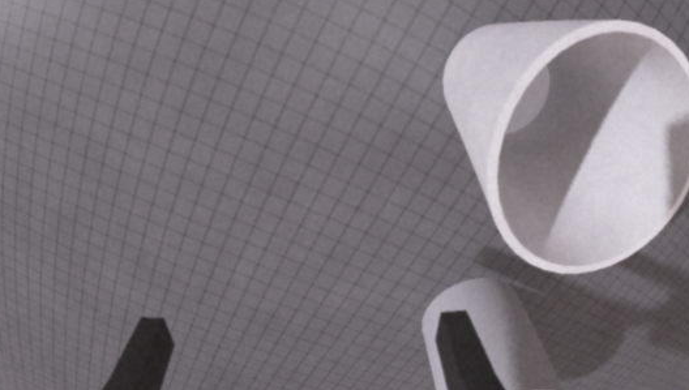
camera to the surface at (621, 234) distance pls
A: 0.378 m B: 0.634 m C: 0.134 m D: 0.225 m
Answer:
C
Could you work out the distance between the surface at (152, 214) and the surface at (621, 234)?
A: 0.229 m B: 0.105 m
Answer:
A
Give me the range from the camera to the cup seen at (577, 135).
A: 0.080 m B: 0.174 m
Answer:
B
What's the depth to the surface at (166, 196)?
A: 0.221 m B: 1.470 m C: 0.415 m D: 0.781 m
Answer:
A
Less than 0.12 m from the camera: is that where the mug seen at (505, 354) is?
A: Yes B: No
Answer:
B
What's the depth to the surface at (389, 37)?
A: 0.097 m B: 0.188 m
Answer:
B
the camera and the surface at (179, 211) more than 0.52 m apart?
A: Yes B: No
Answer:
B
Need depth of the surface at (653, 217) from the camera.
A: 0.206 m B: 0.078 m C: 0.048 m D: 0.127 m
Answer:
D
